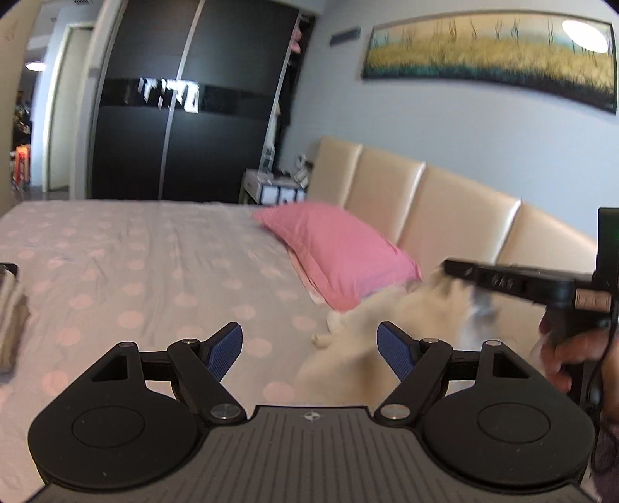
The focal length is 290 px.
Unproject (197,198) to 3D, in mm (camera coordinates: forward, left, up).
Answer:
(2455, 1046, 546)

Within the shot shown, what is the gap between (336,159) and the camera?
5.607 ft

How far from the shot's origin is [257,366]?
25.40 inches

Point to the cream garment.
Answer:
(367, 342)

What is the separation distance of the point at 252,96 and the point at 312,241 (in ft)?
6.068

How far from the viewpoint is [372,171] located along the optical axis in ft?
4.673

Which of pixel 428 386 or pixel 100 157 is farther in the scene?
pixel 100 157

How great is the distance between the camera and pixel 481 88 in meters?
0.923

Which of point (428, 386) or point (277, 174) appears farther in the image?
point (277, 174)

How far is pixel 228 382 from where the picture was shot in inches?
22.63

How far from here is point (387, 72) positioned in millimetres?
1395

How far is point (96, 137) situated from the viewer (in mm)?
1779

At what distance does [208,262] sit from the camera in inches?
40.62

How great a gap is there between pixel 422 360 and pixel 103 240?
1.230 m

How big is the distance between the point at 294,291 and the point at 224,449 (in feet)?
3.141

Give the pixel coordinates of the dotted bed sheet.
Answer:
(154, 271)

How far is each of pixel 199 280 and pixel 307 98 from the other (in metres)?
2.006

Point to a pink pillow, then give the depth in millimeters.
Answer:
(340, 252), 1104 millimeters

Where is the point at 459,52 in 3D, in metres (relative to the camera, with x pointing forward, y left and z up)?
(0.972, -0.699, 0.974)
